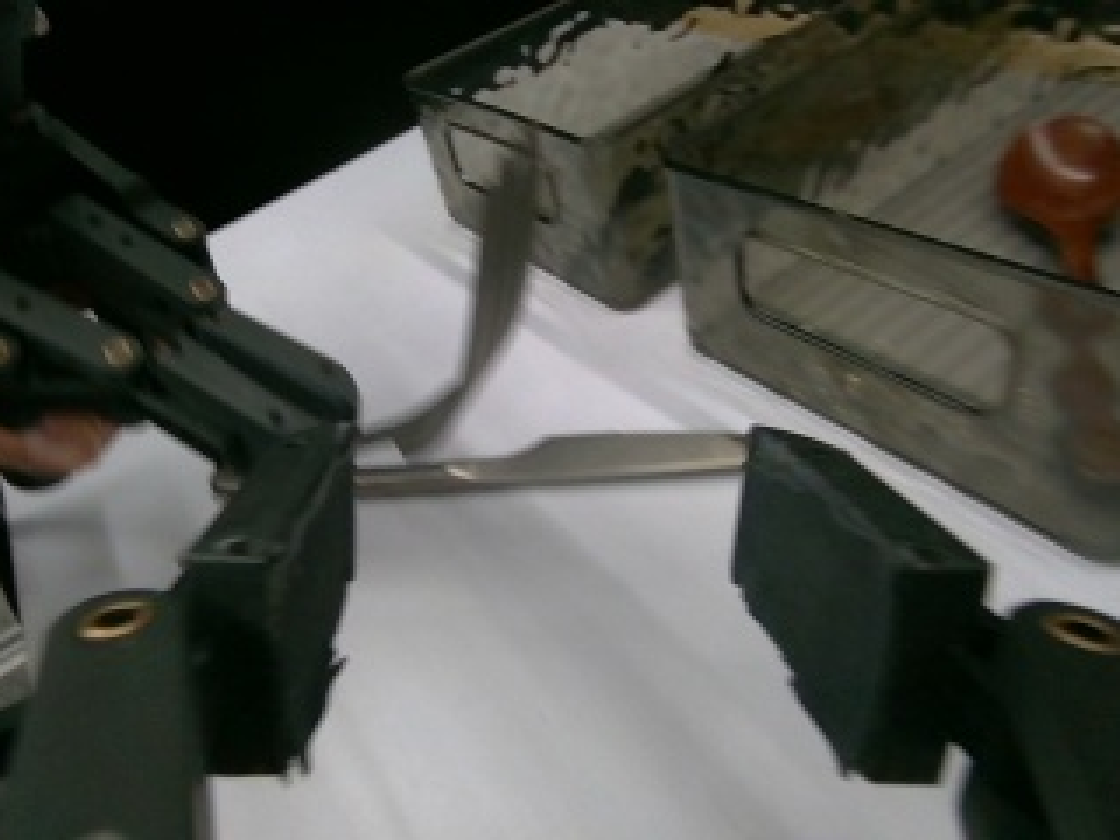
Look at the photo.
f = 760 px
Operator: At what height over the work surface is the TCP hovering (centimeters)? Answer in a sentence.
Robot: The tool tip's height over the work surface is 11.0 cm.
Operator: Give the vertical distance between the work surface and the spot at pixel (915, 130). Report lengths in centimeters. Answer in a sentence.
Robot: The spot at pixel (915, 130) is 2.3 cm above the work surface.
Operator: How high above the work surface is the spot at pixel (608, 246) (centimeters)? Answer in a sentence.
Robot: Measured up from the work surface, the spot at pixel (608, 246) is at 3.2 cm.
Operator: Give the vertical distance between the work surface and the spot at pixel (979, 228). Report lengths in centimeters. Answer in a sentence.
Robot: Relative to the work surface, the height of the spot at pixel (979, 228) is 0.0 cm.
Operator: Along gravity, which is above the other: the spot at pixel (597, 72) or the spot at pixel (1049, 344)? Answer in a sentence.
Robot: The one that's higher is the spot at pixel (1049, 344).
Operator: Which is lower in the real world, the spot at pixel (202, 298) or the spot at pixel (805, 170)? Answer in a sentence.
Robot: The one that's lower is the spot at pixel (805, 170).
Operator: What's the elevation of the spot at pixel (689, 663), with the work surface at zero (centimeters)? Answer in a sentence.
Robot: Measured up from the work surface, the spot at pixel (689, 663) is at 0.0 cm.
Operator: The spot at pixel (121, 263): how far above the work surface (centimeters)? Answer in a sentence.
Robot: Measured up from the work surface, the spot at pixel (121, 263) is at 12.6 cm.
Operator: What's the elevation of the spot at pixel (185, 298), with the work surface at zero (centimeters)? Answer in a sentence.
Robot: The spot at pixel (185, 298) is 11.7 cm above the work surface.
